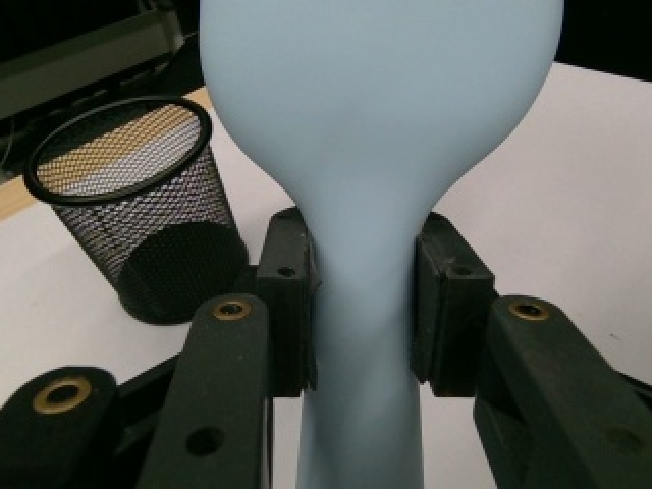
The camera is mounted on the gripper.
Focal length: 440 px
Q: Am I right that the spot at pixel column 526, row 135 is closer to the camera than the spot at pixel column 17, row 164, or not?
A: Yes
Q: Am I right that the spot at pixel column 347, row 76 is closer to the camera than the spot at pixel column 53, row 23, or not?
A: Yes
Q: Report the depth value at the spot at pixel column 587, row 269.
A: 25.3 centimetres
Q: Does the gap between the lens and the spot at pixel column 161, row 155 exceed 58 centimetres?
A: No
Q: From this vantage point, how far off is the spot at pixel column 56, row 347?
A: 25.4 centimetres
